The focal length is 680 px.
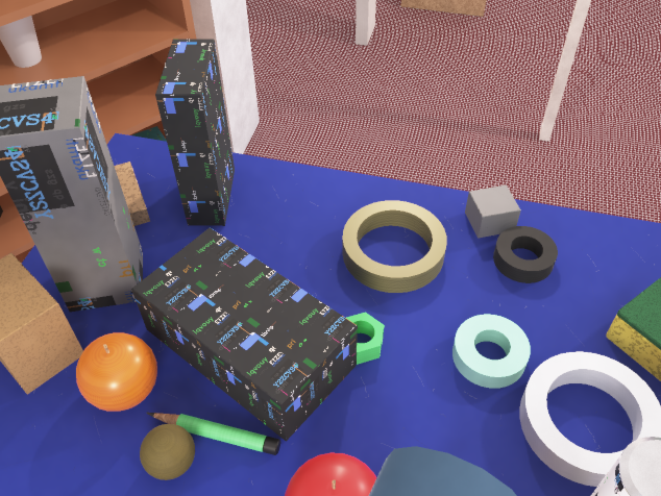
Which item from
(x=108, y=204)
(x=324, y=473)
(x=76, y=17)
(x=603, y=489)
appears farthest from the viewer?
(x=76, y=17)

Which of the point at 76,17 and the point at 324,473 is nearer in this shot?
the point at 324,473

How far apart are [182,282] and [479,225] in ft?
1.007

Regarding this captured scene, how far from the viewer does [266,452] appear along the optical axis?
1.817 ft

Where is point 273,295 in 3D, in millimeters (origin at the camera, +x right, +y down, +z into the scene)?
(-49, 41, 586)

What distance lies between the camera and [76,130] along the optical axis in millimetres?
503

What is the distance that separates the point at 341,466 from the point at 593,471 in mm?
199

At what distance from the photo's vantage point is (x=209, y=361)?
57.1 centimetres

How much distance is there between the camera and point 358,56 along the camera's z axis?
7.730 ft

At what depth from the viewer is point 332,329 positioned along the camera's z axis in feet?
1.844

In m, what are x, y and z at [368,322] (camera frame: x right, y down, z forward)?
(0.035, 0.068, 0.620)

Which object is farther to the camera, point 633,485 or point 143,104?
point 143,104

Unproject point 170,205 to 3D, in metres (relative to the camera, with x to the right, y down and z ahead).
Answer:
(-0.176, -0.047, 0.750)

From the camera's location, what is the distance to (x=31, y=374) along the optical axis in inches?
23.13

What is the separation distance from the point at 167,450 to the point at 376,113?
5.748 ft

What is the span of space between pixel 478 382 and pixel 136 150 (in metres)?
0.482

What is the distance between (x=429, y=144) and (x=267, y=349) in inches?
62.48

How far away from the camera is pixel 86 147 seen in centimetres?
51.6

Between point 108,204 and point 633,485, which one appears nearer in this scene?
point 633,485

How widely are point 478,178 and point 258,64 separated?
888 millimetres

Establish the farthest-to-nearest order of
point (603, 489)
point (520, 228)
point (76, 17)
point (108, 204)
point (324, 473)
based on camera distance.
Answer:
point (76, 17)
point (520, 228)
point (108, 204)
point (324, 473)
point (603, 489)

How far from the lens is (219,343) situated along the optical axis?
1.819ft

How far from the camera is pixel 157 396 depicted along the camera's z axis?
1.953ft
